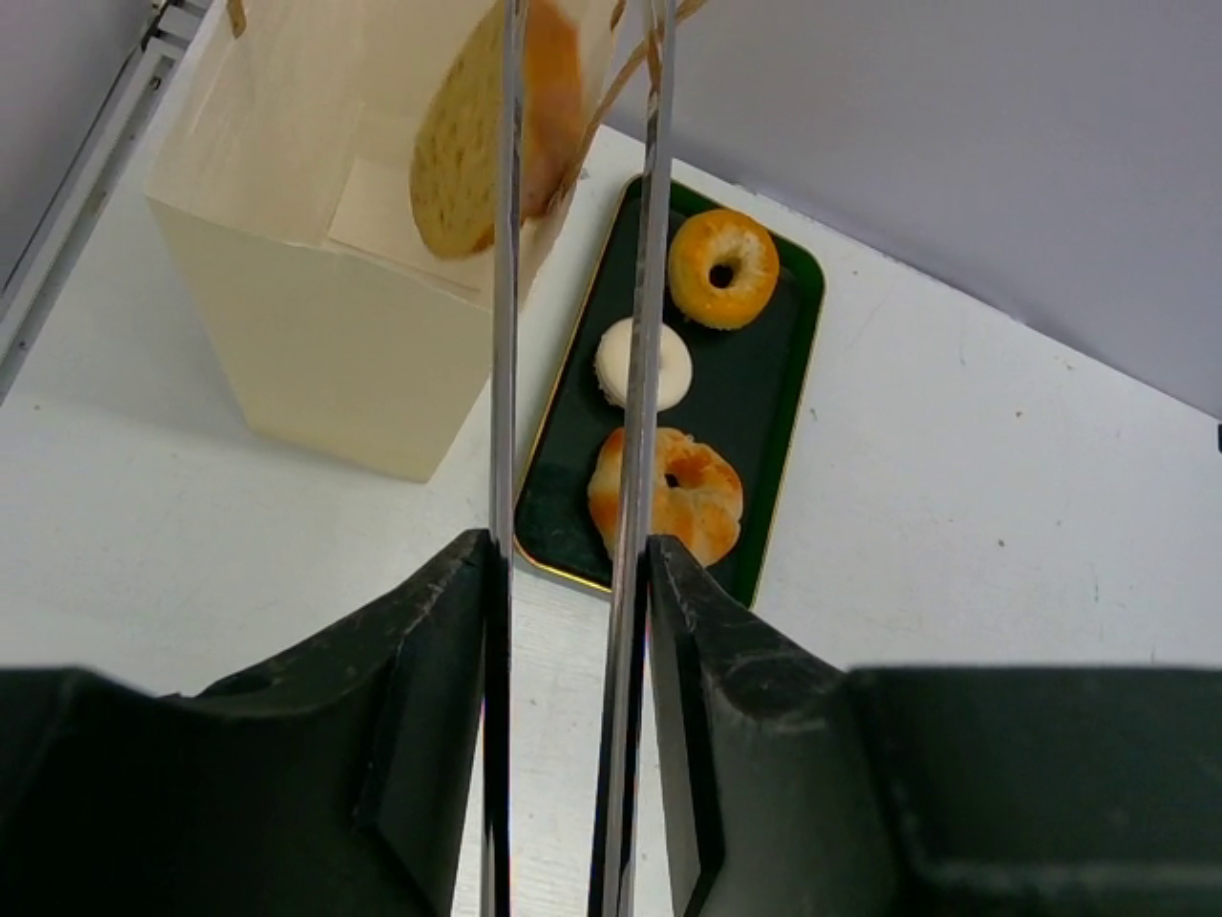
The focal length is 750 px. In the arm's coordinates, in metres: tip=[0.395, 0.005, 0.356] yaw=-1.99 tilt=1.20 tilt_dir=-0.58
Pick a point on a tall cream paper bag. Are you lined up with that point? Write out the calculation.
Tall cream paper bag: pixel (350, 335)
Going straight down, the gripper lands at: (388, 637)
Offset right in the picture ≈ -0.043 m
Offset up in the picture ≈ 0.097 m
Picture right, in the arm's axes = (cos(yaw), sin(yaw)) = (cos(-1.99), sin(-1.99)) = (-0.407, -0.913)
Picture up, in the arm's axes = (-sin(yaw), cos(yaw)) = (0.913, -0.407)
Move = offset right · picture right + offset up · picture up = -0.043 · (-0.407, -0.913) + 0.097 · (0.913, -0.407) = (0.106, 0.000) m
Target = tip + move = (0.395, 0.005) + (0.106, 0.000) = (0.501, 0.005) m
Distance to move = √(0.106² + 0.000²) = 0.106 m
Lined up (within 0.02 m)? 0.106 ≥ 0.02, so no
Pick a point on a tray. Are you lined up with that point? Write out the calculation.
Tray: pixel (739, 405)
Going straight down, the gripper lands at: (388, 637)
Offset right in the picture ≈ 0.245 m
Offset up in the picture ≈ 0.176 m
Picture right, in the arm's axes = (cos(yaw), sin(yaw)) = (cos(-1.99), sin(-1.99)) = (-0.407, -0.913)
Picture up, in the arm's axes = (-sin(yaw), cos(yaw)) = (0.913, -0.407)
Move = offset right · picture right + offset up · picture up = 0.245 · (-0.407, -0.913) + 0.176 · (0.913, -0.407) = (0.061, -0.295) m
Target = tip + move = (0.395, 0.005) + (0.061, -0.295) = (0.456, -0.290) m
Distance to move = √(0.061² + (-0.295)²) = 0.301 m
Lined up (within 0.02 m)? 0.301 ≥ 0.02, so no
